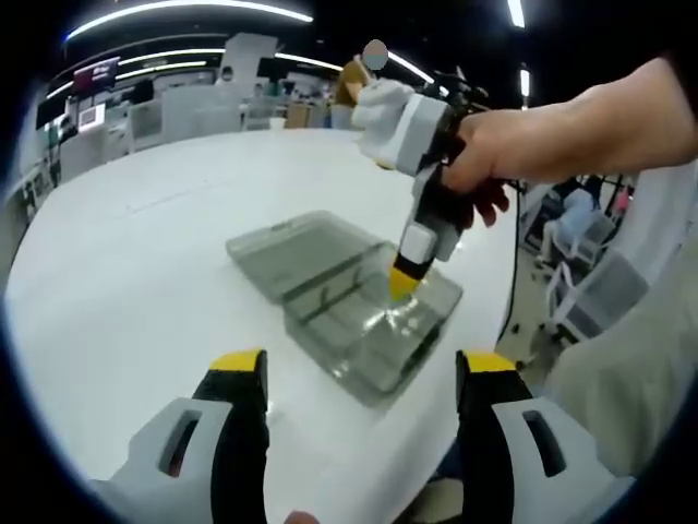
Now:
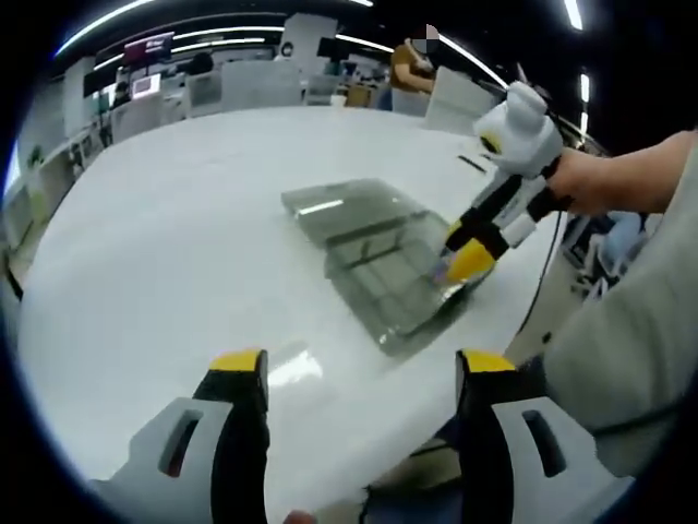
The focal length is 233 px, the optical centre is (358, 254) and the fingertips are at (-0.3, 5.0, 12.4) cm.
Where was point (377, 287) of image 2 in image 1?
[344, 336]
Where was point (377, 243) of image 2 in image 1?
[336, 286]
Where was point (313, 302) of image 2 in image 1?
[280, 365]
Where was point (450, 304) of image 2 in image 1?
[428, 340]
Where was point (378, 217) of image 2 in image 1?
[335, 259]
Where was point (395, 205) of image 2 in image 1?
[348, 241]
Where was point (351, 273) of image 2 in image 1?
[313, 325]
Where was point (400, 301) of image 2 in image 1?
[372, 347]
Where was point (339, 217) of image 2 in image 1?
[291, 264]
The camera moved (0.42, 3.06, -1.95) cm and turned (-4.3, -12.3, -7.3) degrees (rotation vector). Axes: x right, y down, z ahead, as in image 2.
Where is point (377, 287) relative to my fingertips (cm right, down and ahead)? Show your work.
Match in image 1: (344, 336)
Lens distortion: too large to triangulate
Depth ≈ 24.8 cm
Right of the camera = (x - centre x) · depth / focal length = (377 - 358) · 24.8 / 233 = 2.0 cm
Down from the camera = (y - centre y) · depth / focal length = (287 - 254) · 24.8 / 233 = 3.5 cm
From the fingertips = (right, down, depth) - fingertips = (2.0, 3.5, 24.8) - (-0.3, 5.0, 12.4) = (2.3, -1.5, 12.4) cm
Would the fingertips close on that exact spot? no
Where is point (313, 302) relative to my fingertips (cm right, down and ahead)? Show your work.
Match in image 1: (280, 365)
Lens distortion: too large to triangulate
Depth ≈ 22.0 cm
Right of the camera ≈ -4.4 cm
Down from the camera ≈ 4.7 cm
From the fingertips = (right, down, depth) - fingertips = (-4.4, 4.7, 22.0) - (-0.3, 5.0, 12.4) = (-4.1, -0.3, 9.6) cm
Would the fingertips close on that exact spot? no
